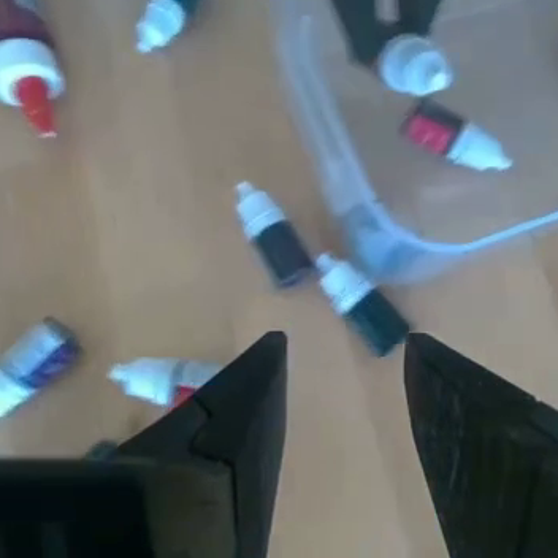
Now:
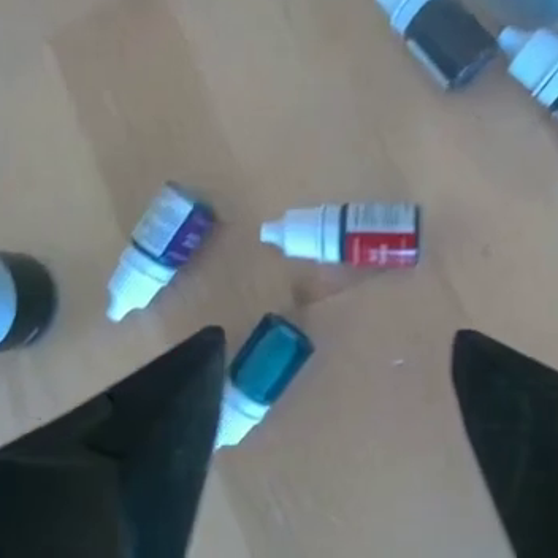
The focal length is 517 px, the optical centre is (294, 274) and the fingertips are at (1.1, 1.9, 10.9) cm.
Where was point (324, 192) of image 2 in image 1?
[170, 347]
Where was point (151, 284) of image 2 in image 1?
[7, 400]
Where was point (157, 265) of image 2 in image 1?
[16, 385]
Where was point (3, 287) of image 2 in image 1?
out of view
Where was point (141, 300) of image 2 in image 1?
out of view
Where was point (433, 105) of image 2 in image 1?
[265, 297]
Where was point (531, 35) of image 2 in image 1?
[338, 263]
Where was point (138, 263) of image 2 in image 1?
[0, 381]
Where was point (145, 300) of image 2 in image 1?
out of view
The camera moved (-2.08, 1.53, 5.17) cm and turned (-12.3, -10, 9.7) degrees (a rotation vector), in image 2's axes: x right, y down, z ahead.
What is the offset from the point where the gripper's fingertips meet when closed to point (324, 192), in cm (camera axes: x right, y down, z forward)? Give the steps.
Same point in image 1: (170, 347)
Lens distortion: small
With the camera's turn undone = (170, 347) rotated by (12.3, 10, -9.7) degrees = (267, 247)
Disparity in x = 267 − 324 = -57 px
Pixels from centre = 267 − 294 = -27 px
Depth = (focal length × move right − pixels from centre × move ahead) ÷ disparity = (517 × (-2.08) − (-27) × 5.17) ÷ (-57) = (-1075.36 − (-139.59)) ÷ (-57) = -935.77 ÷ (-57) = 16.4 cm
Right of the camera = (x − centre x) × depth ÷ focal length = (324 − 294) × 16.4 ÷ 517 = 1.0 cm
Down from the camera = (y − centre y) × depth ÷ focal length = (192 − 274) × 16.4 ÷ 517 = -2.6 cm
Offset = (right, down, depth) − fingertips = (1.0, -2.6, 16.4) − (1.1, 1.9, 10.9) = (-0.1, -4.5, 5.5) cm
Would closing now pinch that exact spot? no
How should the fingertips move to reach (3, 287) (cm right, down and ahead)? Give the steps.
Same point in image 1: out of view, so can't triangulate
Depth by eye ≈ 15.6 cm
Right of the camera = (x − centre x) × depth ÷ focal length = (3 − 294) × 15.6 ÷ 517 = -8.8 cm
Down from the camera = (y − centre y) × depth ÷ focal length = (287 − 274) × 15.6 ÷ 517 = 0.4 cm
Offset = (right, down, depth) − fingertips = (-8.8, 0.4, 15.6) − (1.1, 1.9, 10.9) = (-9.9, -1.5, 4.7) cm
Would closing now pinch that exact spot? no
